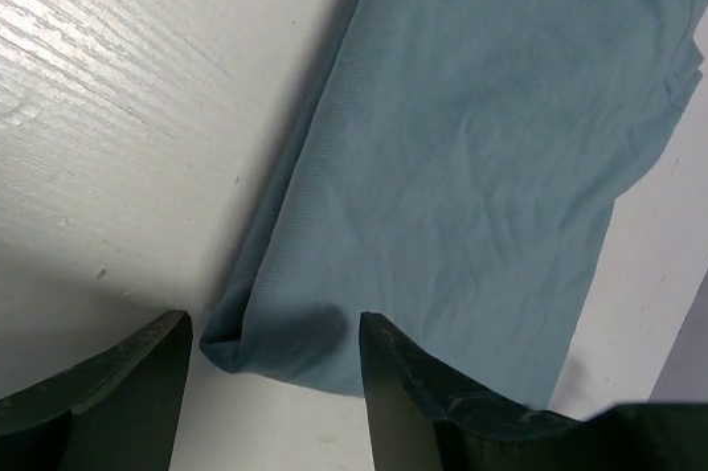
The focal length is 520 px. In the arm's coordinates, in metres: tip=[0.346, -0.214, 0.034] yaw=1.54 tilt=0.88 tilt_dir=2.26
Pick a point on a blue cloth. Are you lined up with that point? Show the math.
Blue cloth: at (510, 81)
Where the gripper would land if it went straight down: (271, 324)
Gap right in the image ≈ 0.104 m
Gap up in the image ≈ 0.065 m
Image right, in the arm's axes = (cos(yaw), sin(yaw)) = (cos(1.54), sin(1.54)) = (0.031, 1.000)
Image up, in the arm's axes = (-sin(yaw), cos(yaw)) = (-1.000, 0.031)
Move = gap right × image right + gap up × image up = 0.104 × (0.031, 1.000) + 0.065 × (-1.000, 0.031) = (-0.062, 0.106) m
Goal = tip + move = (0.346, -0.214) + (-0.062, 0.106) = (0.284, -0.108) m
Length of the move = √((-0.062)² + 0.106²) = 0.123 m
Lined up (within 0.02 m)? 0.123 ≥ 0.02, so no
